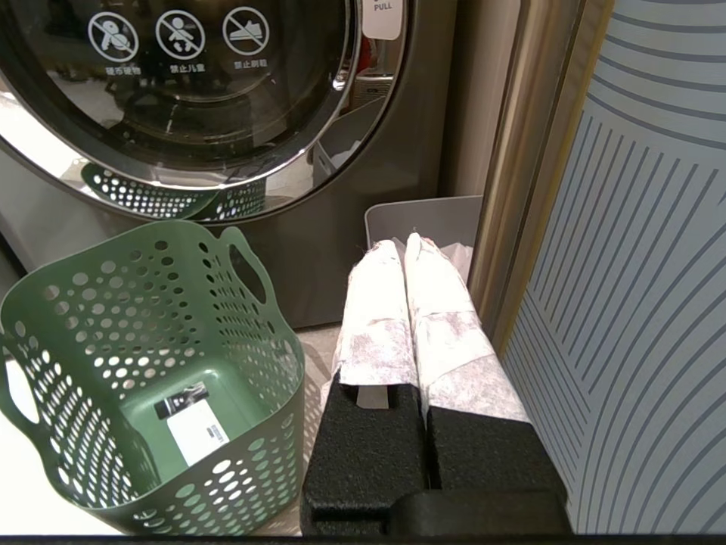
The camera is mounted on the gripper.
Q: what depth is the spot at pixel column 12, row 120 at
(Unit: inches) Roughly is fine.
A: 23 in
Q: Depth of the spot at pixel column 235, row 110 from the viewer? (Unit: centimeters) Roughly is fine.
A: 63 cm
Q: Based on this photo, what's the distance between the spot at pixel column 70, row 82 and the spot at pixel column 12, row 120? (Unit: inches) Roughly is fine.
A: 4 in
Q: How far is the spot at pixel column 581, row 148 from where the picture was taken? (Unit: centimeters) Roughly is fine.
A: 32 cm
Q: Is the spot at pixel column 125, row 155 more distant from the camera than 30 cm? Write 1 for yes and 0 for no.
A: 1
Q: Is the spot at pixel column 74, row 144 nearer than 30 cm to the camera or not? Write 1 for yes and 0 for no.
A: 0
